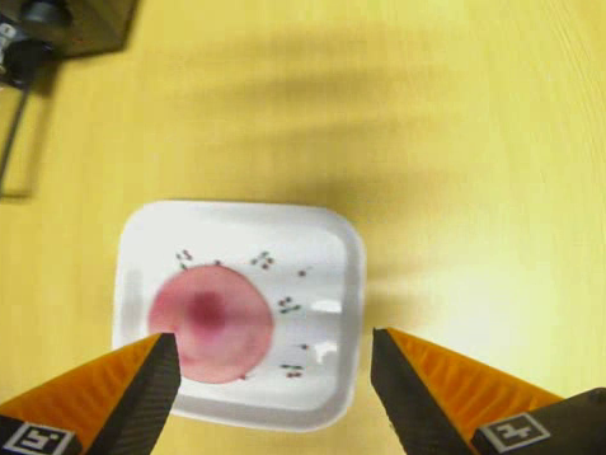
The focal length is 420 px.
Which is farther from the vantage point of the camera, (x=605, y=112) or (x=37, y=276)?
(x=37, y=276)

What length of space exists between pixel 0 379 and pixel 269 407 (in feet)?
0.82

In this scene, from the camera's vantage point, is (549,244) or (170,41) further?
(170,41)

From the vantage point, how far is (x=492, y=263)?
0.24m

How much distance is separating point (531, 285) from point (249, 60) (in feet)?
0.85

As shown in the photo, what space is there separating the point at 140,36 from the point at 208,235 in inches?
7.83

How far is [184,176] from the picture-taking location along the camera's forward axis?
27.1 centimetres

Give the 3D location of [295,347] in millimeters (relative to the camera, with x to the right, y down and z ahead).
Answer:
(-4, 86, 249)

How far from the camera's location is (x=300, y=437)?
241mm

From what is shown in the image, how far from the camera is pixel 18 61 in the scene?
0.25 m

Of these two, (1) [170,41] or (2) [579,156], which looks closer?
(2) [579,156]

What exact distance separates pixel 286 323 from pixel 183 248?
0.281ft

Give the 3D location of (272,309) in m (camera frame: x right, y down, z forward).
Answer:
(-0.018, 0.058, 0.251)

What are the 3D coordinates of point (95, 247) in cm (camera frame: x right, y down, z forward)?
(-14.9, 2.1, 27.8)

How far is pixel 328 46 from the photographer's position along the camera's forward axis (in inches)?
10.39

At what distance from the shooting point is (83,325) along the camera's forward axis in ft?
0.90

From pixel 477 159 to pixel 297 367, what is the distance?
0.609 ft

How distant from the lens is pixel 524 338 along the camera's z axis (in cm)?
23.5

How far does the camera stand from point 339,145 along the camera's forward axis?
258 mm

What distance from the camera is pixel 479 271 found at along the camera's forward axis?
242 mm

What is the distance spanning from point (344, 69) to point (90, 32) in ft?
0.63
